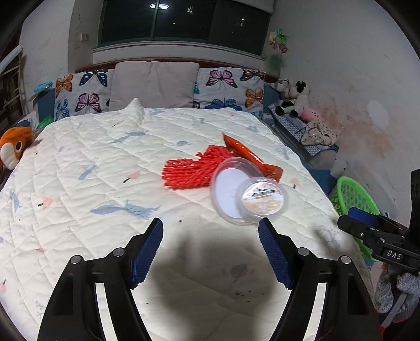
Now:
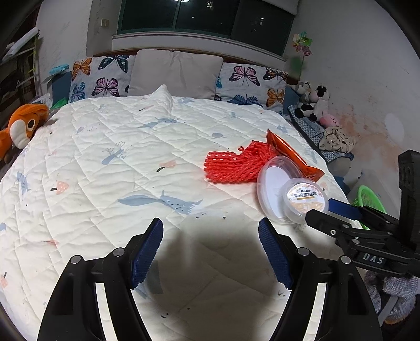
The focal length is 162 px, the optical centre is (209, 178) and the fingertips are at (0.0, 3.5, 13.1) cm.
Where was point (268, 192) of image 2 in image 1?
[220, 194]
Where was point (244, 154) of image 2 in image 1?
[202, 159]
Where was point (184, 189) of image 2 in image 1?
[145, 197]
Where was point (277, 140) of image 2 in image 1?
[233, 142]
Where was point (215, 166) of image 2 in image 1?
[172, 173]
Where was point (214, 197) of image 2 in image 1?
[172, 203]
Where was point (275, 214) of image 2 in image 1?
[229, 215]
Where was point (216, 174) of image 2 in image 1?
[173, 181]
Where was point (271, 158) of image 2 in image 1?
[225, 161]
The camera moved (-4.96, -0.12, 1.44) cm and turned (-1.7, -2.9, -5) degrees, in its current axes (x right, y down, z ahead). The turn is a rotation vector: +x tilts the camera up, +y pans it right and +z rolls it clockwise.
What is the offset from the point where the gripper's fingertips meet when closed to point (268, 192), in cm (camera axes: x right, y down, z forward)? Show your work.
In image 1: (220, 194)
Lens distortion: small
With the camera's turn undone = (220, 194) rotated by (1.7, 2.9, 5) degrees = (227, 190)
Disparity in x = 227 - 268 = -41 px
Pixels from centre = 227 - 209 = 18 px
Depth = (focal length * move right - pixels from centre * move ahead) / disparity = (162 * (-4.96) - 18 * 1.44) / (-41) = (-803.52 - 25.92) / (-41) = -829.44 / (-41) = 20.2 cm
Right of the camera ≈ 7.7 cm
Down from the camera ≈ 1.9 cm
From the fingertips = (right, down, depth) - fingertips = (7.7, 1.9, 20.2) - (0.0, 3.5, 13.1) = (7.7, -1.6, 7.1) cm
Is that point where the fingertips would close? no
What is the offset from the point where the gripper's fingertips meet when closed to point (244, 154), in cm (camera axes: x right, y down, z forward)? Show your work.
In image 1: (202, 159)
Lens distortion: small
With the camera's turn undone = (202, 159) rotated by (1.7, 2.9, 5) degrees = (212, 154)
Disparity in x = 212 - 244 = -32 px
Pixels from centre = 212 - 209 = 3 px
Depth = (focal length * move right - pixels from centre * move ahead) / disparity = (162 * (-4.96) - 3 * 1.44) / (-32) = (-803.52 - 4.32) / (-32) = -807.84 / (-32) = 25.2 cm
Right of the camera ≈ 5.6 cm
Down from the camera ≈ -3.8 cm
From the fingertips = (right, down, depth) - fingertips = (5.6, -3.8, 25.2) - (0.0, 3.5, 13.1) = (5.6, -7.3, 12.1) cm
Is that point where the fingertips would close? no
